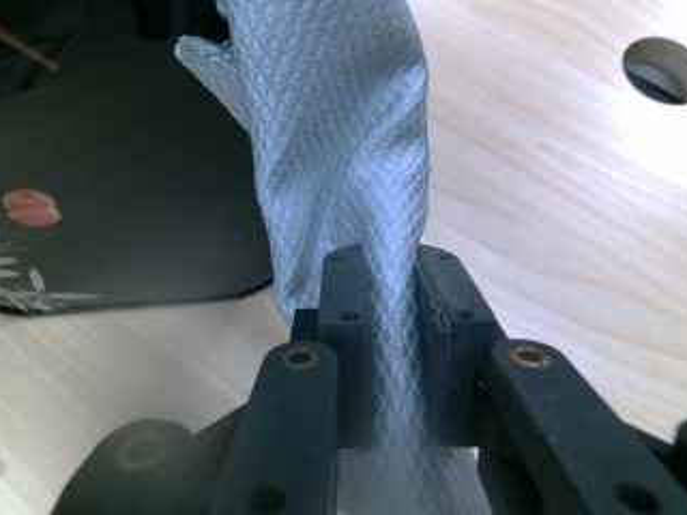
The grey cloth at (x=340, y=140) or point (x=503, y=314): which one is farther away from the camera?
Point (x=503, y=314).
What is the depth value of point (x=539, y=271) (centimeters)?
22.9 centimeters.
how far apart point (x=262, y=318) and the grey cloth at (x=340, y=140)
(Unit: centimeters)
12.5 centimeters.
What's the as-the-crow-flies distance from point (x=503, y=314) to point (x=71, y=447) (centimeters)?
19.8 centimeters.
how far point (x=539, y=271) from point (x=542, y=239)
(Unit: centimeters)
1.7 centimeters.
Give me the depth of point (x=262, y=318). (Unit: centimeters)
21.6 centimeters.
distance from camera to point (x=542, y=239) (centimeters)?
23.5 centimeters.
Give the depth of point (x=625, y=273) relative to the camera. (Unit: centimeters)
23.0 centimeters.
